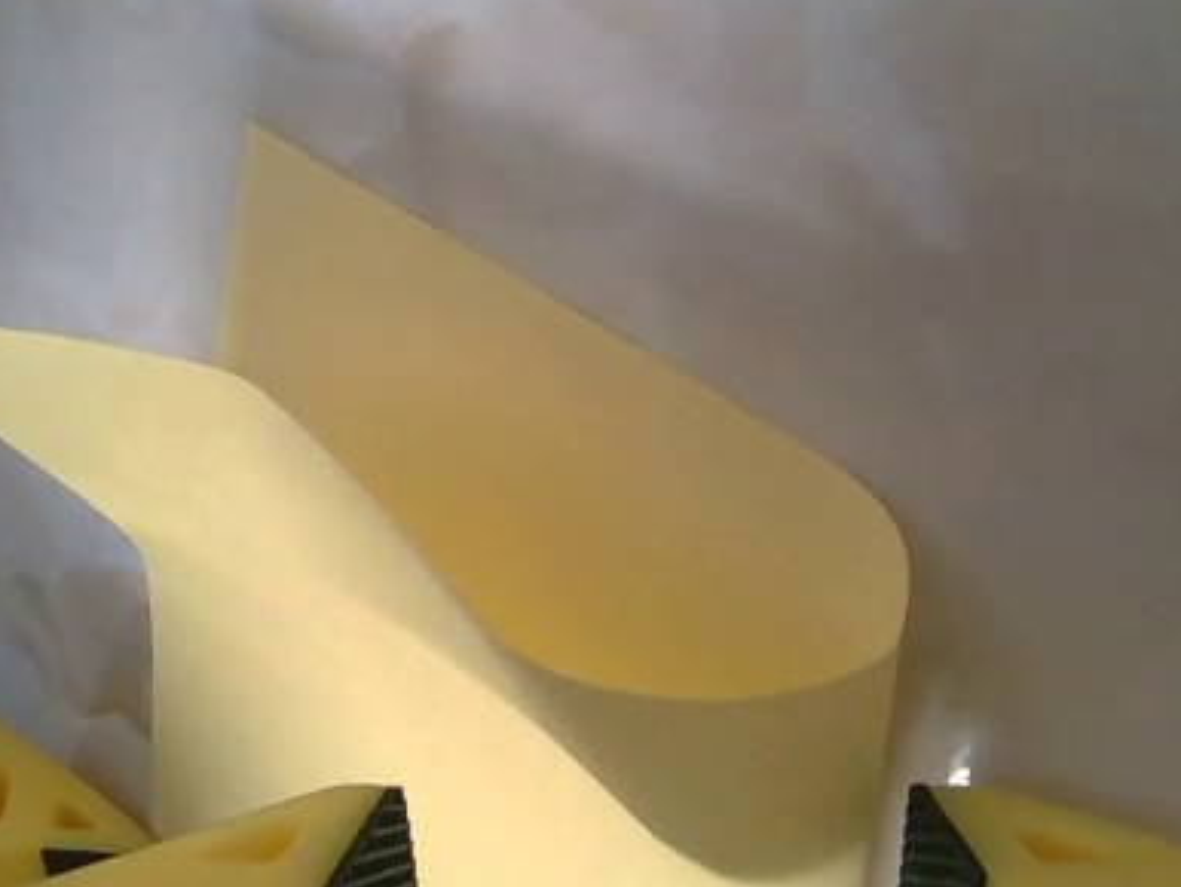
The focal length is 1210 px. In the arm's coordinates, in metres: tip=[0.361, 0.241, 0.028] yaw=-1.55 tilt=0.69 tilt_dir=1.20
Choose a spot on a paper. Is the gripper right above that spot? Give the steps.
Paper: pixel (561, 561)
Going straight down, the gripper lands at: (770, 758)
Error right in the picture ~ -0.024 m
Error up in the picture ~ 0.013 m
Picture right, in the arm's axes = (cos(yaw), sin(yaw)) = (cos(-1.55), sin(-1.55)) = (0.021, -1.000)
Picture up, in the arm's axes = (-sin(yaw), cos(yaw)) = (1.000, 0.021)
Move = error right * picture right + error up * picture up = -0.024 * (0.021, -1.000) + 0.013 * (1.000, 0.021) = (0.012, 0.024) m
Goal = tip + move = (0.361, 0.241) + (0.012, 0.024) = (0.373, 0.265) m
Length of the move = sqrt(0.012**2 + 0.024**2) = 0.027 m
Lined up (within 0.02 m)? 0.027 >= 0.02, so no
